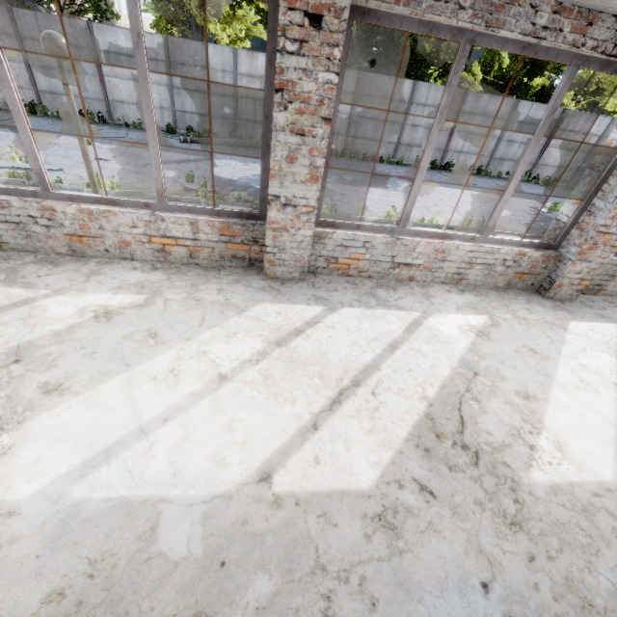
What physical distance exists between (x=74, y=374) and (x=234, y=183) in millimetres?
9536

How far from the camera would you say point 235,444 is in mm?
2428

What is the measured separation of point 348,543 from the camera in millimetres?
2025

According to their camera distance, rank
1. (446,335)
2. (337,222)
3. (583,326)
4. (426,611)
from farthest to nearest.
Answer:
1. (583,326)
2. (337,222)
3. (446,335)
4. (426,611)

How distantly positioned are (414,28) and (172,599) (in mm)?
4885

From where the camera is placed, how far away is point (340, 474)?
236 centimetres

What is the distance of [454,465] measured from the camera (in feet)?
8.38

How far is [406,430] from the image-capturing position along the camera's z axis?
2.74 metres

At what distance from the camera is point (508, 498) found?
2398 millimetres

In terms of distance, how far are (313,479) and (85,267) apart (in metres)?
3.77

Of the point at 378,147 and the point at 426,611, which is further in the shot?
the point at 378,147

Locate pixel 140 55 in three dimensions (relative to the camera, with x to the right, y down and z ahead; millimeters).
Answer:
(-1623, -2442, 2977)

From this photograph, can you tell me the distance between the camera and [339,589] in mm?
1840

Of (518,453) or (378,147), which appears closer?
(518,453)

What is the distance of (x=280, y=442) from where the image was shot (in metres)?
2.50

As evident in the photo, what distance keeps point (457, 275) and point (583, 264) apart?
1.83m

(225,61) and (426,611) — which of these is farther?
(225,61)

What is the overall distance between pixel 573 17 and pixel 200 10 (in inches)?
884

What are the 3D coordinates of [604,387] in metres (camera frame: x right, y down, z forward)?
(3.41, 0.90, 3.55)

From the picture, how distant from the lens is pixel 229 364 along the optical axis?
9.97ft

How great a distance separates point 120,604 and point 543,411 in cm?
375

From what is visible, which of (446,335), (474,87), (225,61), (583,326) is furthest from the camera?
(474,87)

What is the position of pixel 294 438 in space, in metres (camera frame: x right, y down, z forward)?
(-0.12, 1.07, 2.54)
